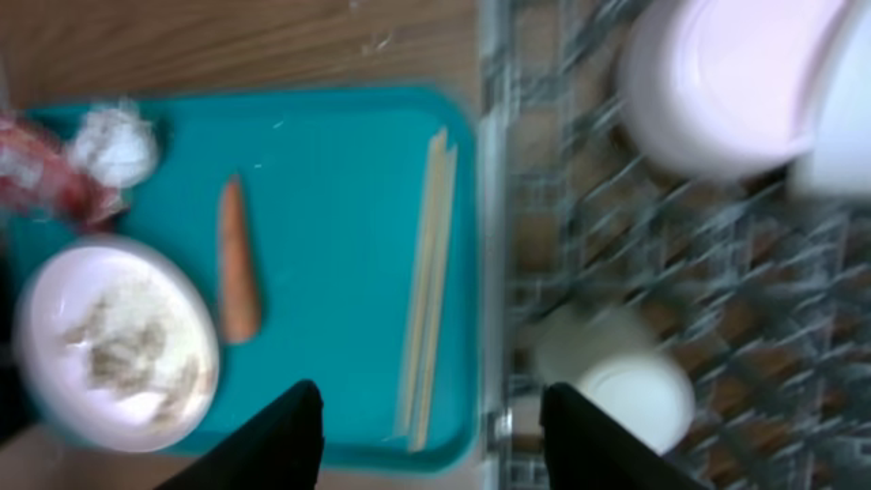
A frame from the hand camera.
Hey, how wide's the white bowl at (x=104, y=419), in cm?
Best guess: 19.0 centimeters.

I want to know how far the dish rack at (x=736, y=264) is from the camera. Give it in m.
0.292 meters from the camera.

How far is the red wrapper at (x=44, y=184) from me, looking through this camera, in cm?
Roughly 36.3 centimeters from the viewpoint.

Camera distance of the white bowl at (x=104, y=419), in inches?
The white bowl at (x=104, y=419) sits about 15.8 inches away.

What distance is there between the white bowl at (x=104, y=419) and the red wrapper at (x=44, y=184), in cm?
I'd say 21.6 centimeters.

